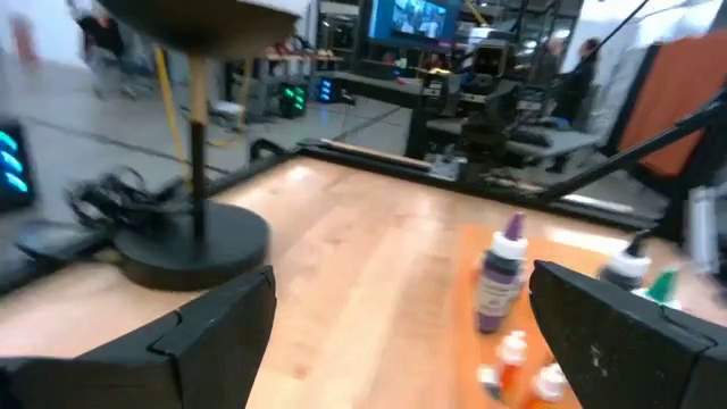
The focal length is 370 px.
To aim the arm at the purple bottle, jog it 10.9 cm right and 12.3 cm down.
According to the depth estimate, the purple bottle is 33.5 cm from the camera.
